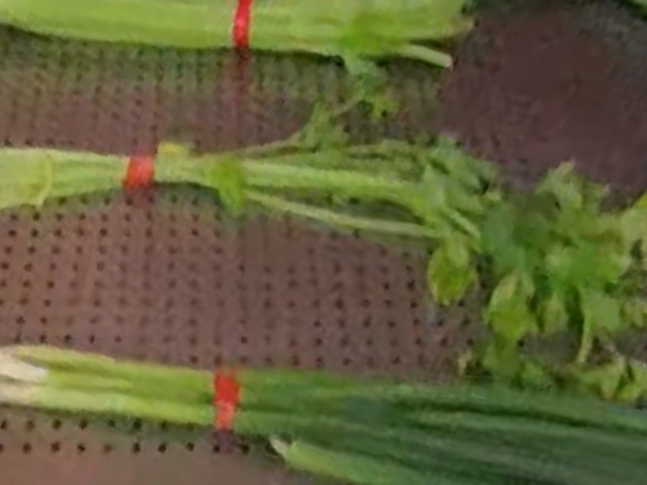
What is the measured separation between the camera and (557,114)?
33.98 inches

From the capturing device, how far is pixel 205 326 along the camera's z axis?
2.222ft

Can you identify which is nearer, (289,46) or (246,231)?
(246,231)

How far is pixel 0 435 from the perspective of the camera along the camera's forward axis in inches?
24.29

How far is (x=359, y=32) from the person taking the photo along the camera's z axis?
838mm

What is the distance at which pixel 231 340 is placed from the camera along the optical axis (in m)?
0.67

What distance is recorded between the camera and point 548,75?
850 mm

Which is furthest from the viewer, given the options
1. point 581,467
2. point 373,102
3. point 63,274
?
point 373,102

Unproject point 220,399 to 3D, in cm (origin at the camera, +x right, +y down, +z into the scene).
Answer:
(-5.8, 8.8, 61.1)

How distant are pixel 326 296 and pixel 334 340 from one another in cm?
3.2

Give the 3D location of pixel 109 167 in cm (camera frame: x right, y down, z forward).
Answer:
(-14.5, -5.1, 74.1)

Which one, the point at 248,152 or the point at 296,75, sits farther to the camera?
the point at 296,75

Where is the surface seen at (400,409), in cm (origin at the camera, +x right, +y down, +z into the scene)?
(4.2, 9.2, 61.3)

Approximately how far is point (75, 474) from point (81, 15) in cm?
38.5

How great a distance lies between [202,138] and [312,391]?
0.844 feet

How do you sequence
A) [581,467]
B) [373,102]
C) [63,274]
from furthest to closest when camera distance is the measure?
[373,102] > [63,274] > [581,467]

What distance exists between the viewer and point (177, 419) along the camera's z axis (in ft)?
2.02

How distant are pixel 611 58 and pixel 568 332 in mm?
294

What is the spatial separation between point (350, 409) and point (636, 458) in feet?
0.50

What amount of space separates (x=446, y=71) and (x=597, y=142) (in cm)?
12.7

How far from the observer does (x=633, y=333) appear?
2.268ft

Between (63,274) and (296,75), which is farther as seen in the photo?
(296,75)

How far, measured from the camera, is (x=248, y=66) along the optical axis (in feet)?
2.82
